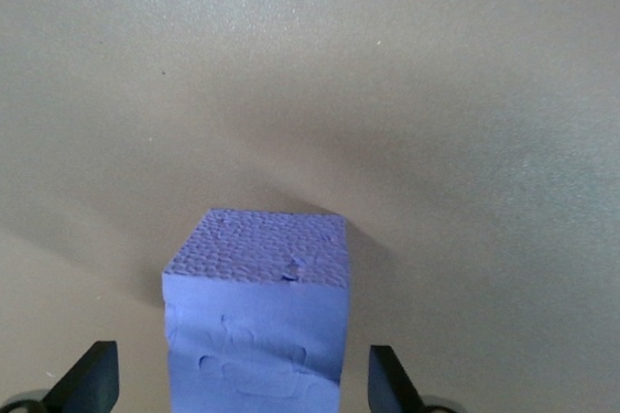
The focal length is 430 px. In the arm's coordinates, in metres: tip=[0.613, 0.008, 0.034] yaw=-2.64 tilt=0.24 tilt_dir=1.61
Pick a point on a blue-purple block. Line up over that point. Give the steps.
Blue-purple block: at (256, 317)
Going straight down, the gripper lands at: (244, 366)
Error right in the picture: about 0.007 m
Error up in the picture: about 0.034 m
Picture right, in the arm's axes = (cos(yaw), sin(yaw)) = (cos(-2.64), sin(-2.64)) = (-0.877, -0.481)
Picture up, in the arm's axes = (-sin(yaw), cos(yaw)) = (0.481, -0.877)
Move = error right * picture right + error up * picture up = 0.007 * (-0.877, -0.481) + 0.034 * (0.481, -0.877) = (0.010, -0.033) m
Goal = tip + move = (0.613, 0.008) + (0.010, -0.033) = (0.623, -0.025) m
Length of the move = sqrt(0.010^2 + (-0.033)^2) = 0.034 m
Lined up before moving (within 0.02 m)? 0.034 >= 0.02, so no
